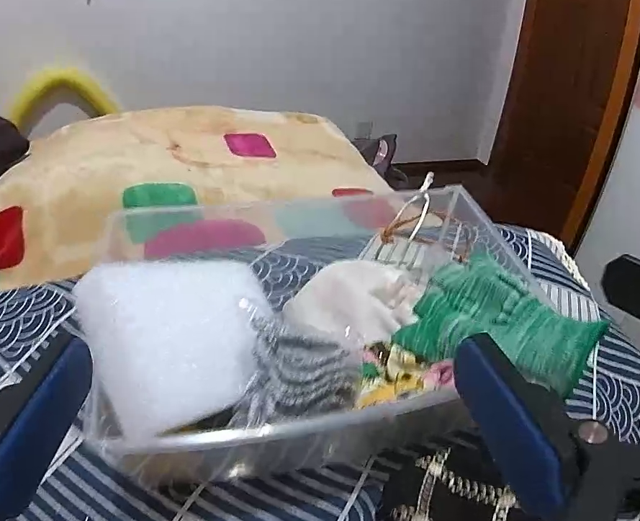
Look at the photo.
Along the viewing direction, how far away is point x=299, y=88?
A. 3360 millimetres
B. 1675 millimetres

B.

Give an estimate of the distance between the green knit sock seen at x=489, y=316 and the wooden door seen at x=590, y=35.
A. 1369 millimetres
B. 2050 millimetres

B.

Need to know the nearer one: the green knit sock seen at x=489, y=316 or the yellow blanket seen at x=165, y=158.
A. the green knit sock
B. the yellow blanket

A.

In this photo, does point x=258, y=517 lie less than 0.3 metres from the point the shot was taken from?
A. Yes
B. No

A.

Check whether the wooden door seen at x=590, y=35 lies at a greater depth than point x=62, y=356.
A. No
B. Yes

B.

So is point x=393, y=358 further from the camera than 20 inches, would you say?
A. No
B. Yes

A.

